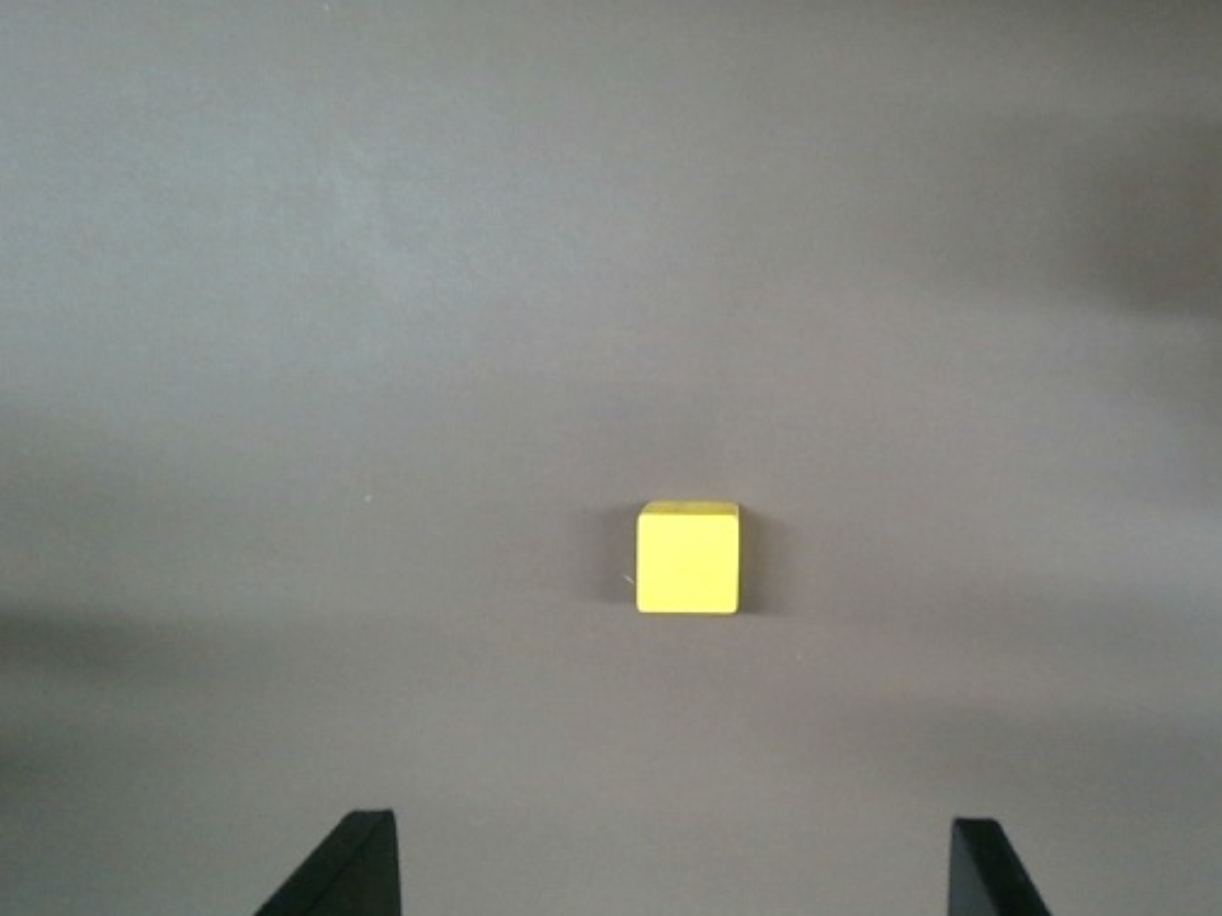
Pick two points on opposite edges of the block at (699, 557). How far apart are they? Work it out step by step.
True size ~ 5.2 cm
Edge pixels: (636, 555), (742, 559)
Apparent size = sqrt((742 - 636)**2 + (559 - 555)**2) = 106 px
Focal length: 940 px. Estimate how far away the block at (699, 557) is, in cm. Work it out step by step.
Distance = focal length * true size / apparent size = 940 * 5.2 / 106 = 46.1 cm
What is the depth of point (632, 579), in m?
0.509
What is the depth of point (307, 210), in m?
0.491
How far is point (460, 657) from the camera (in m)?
0.518
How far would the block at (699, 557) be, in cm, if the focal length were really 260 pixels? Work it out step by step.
Distance = focal length * true size / apparent size = 260 * 5.2 / 106 = 12.8 cm
